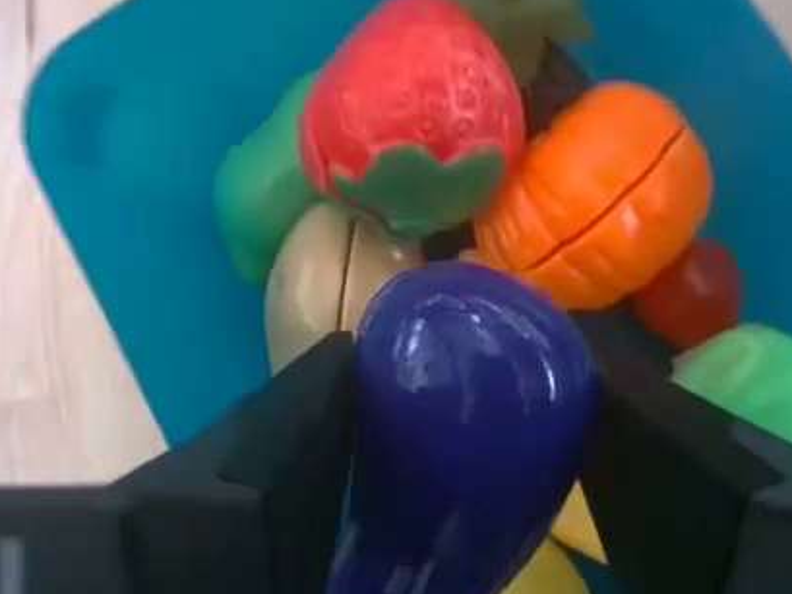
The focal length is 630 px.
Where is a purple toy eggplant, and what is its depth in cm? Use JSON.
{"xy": [477, 370], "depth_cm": 8.3}
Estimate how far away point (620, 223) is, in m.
0.126
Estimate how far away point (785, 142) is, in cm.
11.5
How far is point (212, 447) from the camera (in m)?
0.066
